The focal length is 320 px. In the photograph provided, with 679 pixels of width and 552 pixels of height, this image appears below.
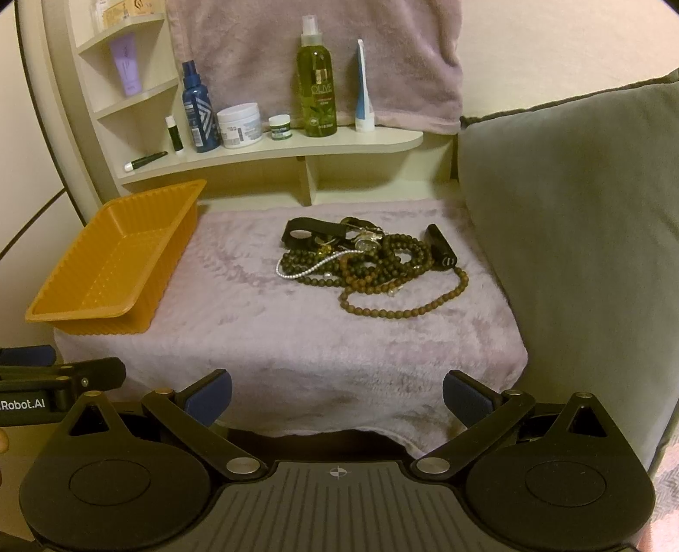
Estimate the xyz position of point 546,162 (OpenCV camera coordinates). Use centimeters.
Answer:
(19.2, -10.8, 24.2)

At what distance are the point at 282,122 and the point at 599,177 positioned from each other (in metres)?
0.39

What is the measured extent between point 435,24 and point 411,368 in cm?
43.3

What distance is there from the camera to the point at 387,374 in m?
0.28

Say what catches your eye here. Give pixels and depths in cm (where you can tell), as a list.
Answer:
- worktop (273, 341): 29.1 cm
- blue spray bottle (200, 112): 39.7 cm
- white pearl strand (312, 270)
- grey cushion (589, 238): 20.3 cm

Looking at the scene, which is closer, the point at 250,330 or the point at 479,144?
the point at 250,330

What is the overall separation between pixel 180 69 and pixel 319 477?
0.55m

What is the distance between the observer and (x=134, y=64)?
0.34 m

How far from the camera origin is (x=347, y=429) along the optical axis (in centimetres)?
30.8

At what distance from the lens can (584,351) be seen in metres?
0.21

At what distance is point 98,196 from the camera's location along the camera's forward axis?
56.0 centimetres

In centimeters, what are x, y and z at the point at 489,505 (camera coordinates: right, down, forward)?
(2.6, 3.8, 4.0)

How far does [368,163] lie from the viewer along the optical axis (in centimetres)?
50.1

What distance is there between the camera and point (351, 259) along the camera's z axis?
347 millimetres

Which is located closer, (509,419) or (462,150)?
(509,419)

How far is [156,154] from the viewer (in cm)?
46.6

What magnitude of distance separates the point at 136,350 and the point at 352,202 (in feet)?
1.16

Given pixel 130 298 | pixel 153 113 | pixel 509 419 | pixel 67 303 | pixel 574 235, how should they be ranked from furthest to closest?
1. pixel 153 113
2. pixel 67 303
3. pixel 130 298
4. pixel 574 235
5. pixel 509 419
